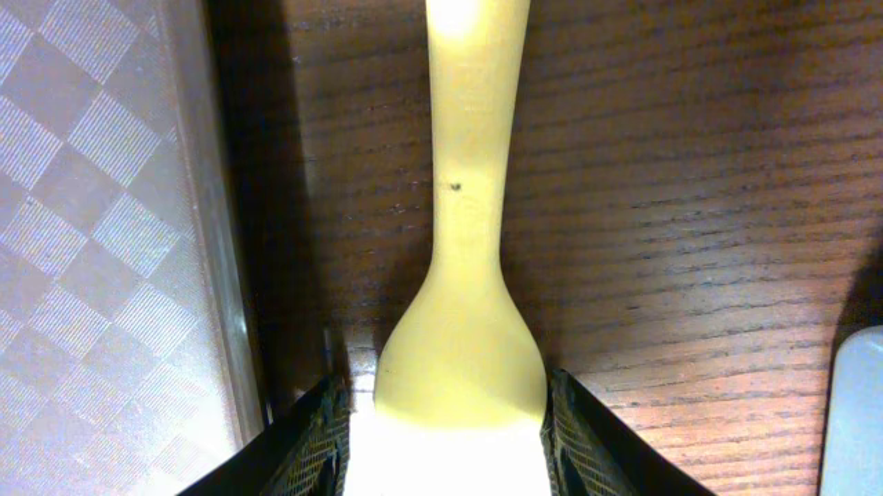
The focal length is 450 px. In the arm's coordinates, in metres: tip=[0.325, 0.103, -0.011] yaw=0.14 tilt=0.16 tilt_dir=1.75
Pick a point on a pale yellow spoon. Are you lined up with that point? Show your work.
Pale yellow spoon: at (461, 372)
Going straight down, the gripper lands at: (436, 410)
Gap right in the image ≈ 0.005 m
Gap up in the image ≈ 0.012 m
Image right, in the arm's axes = (cos(yaw), sin(yaw)) = (cos(0.14), sin(0.14)) = (0.990, 0.140)
Image up, in the arm's axes = (-sin(yaw), cos(yaw)) = (-0.140, 0.990)
Move = gap right * image right + gap up * image up = 0.005 * (0.990, 0.140) + 0.012 * (-0.140, 0.990) = (0.003, 0.013) m
Goal = tip + move = (0.325, 0.103) + (0.003, 0.013) = (0.328, 0.116) m
Length of the move = sqrt(0.003^2 + 0.013^2) = 0.013 m
Lined up (within 0.02 m)? 0.013 < 0.02, so yes
